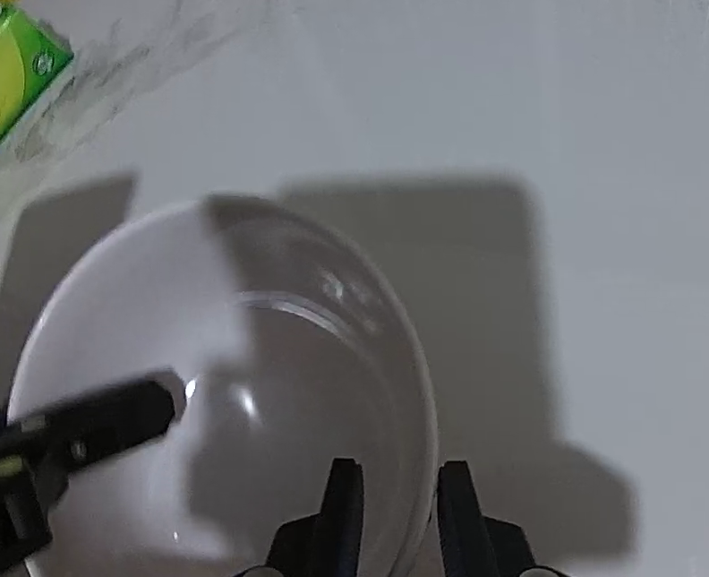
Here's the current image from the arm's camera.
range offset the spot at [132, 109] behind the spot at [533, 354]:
110 millimeters
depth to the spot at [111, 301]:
139 millimeters
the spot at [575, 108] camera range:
179 millimeters
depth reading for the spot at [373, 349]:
135 millimeters
